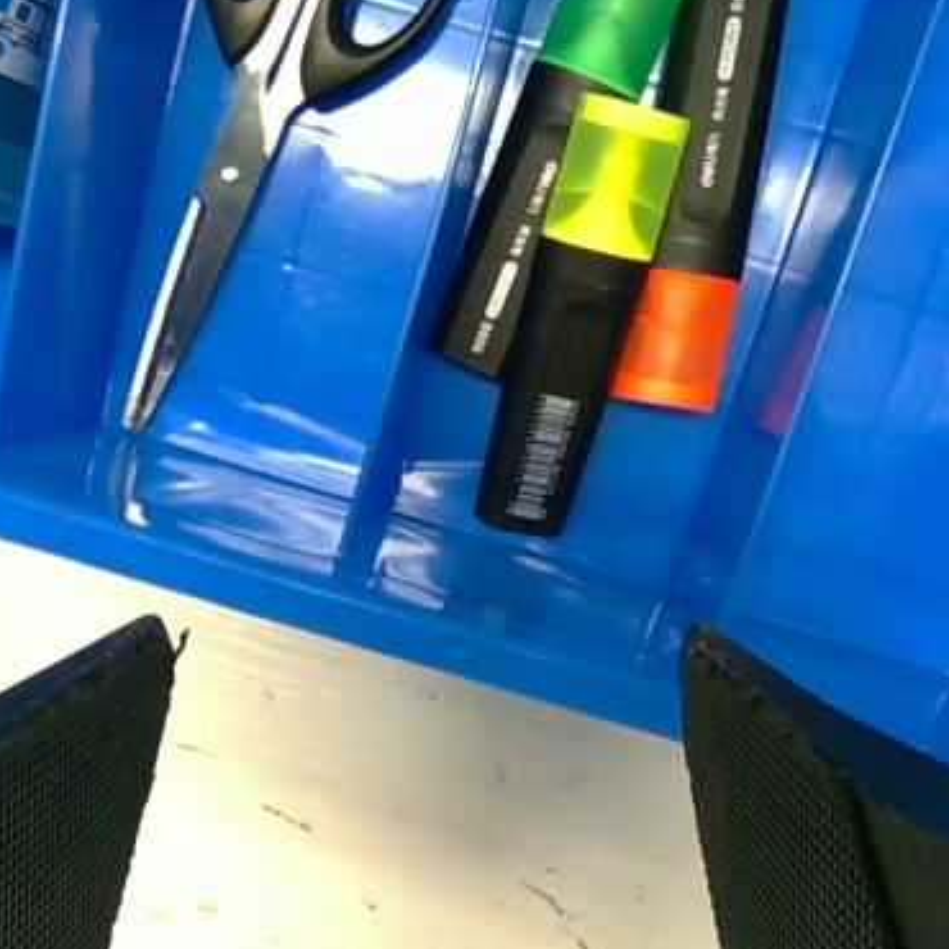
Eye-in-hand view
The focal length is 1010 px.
**Question:** Gripper pointing at the yellow highlighter at (621, 162) with under 20 millimetres of offset from its axis?
**Answer:** no

**Question:** sideways offset the green cap at (614, 14) vs gripper
Tell me briefly.
**Answer:** 39 millimetres right.

**Question:** Do I correct left or right to get aligned with the black-handled scissors at (291, 47)? Tell me briefly.
**Answer:** Left!

**Question:** Tell me how much farther the gripper must advance to line up with the yellow highlighter at (621, 162). Tell me briefly.
**Answer:** Roughly 125 millimetres ahead of the tips.

